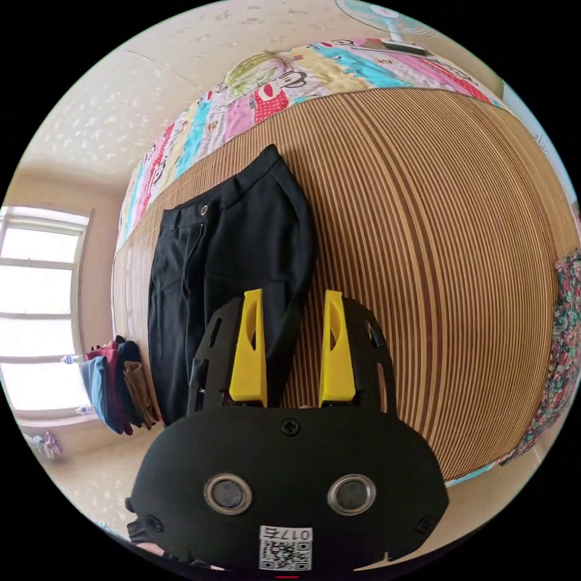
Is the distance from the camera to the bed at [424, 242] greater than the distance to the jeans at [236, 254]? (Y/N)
N.
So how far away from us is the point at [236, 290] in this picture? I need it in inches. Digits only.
10.0
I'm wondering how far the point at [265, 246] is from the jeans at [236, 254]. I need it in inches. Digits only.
2.2
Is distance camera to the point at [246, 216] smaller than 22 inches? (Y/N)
Y.
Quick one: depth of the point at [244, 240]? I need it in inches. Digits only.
9.8
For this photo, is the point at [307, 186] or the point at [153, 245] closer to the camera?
point at [307, 186]
